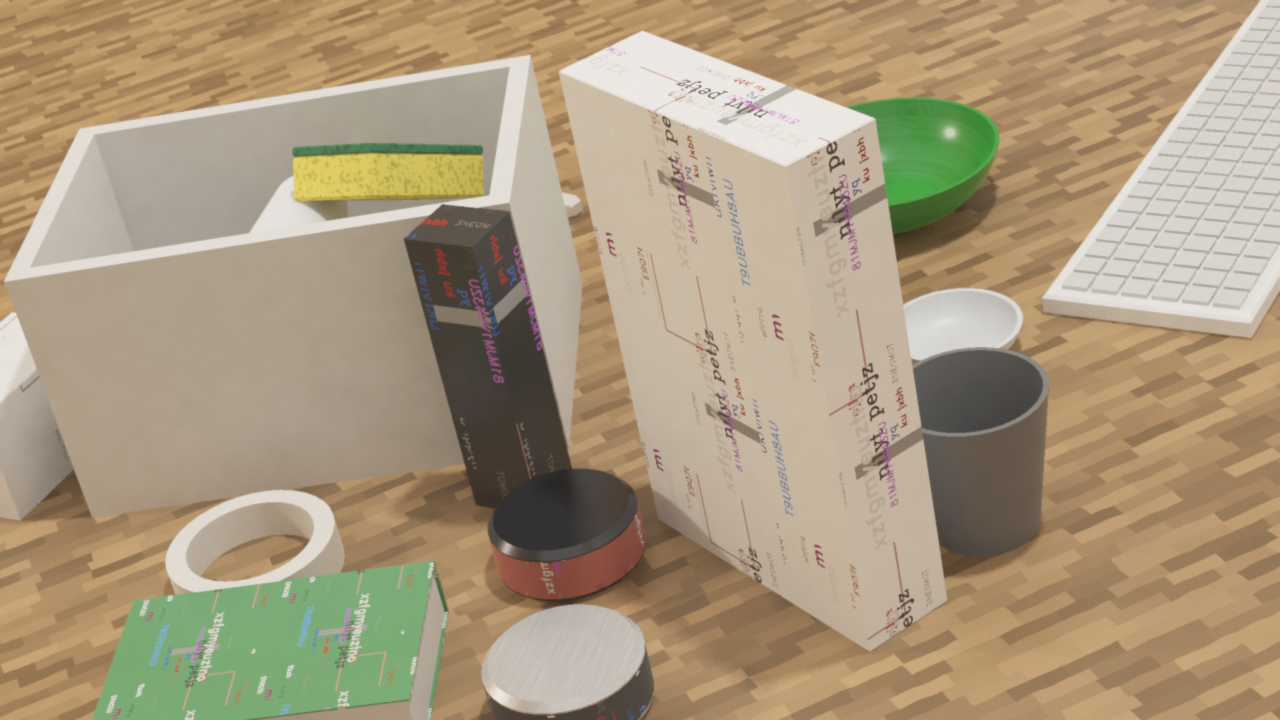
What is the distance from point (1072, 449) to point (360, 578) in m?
0.40

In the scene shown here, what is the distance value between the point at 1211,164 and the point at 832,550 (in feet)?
1.62

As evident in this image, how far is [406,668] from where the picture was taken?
4.032ft

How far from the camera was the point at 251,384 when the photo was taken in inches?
55.99

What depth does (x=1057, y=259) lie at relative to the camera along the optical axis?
152.3 cm

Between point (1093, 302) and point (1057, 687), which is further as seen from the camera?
point (1093, 302)

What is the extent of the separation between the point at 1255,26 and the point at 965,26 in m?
0.23

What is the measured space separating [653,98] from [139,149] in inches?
20.00

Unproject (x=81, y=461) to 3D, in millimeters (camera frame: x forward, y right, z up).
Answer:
(1454, -339, -62)

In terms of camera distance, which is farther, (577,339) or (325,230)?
(577,339)

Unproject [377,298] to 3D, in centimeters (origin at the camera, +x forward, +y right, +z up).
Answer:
(138.9, -15.2, 3.6)

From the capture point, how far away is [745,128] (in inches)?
44.09

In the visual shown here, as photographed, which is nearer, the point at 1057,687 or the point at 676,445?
the point at 1057,687

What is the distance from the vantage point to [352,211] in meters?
1.57

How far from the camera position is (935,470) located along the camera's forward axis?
1.25 metres

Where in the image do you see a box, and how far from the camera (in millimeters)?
(487,348), 1329 millimeters

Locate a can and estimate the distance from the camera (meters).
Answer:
(567, 534), 1.304 meters

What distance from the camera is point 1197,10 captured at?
5.879ft

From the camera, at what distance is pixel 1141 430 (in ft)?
4.42
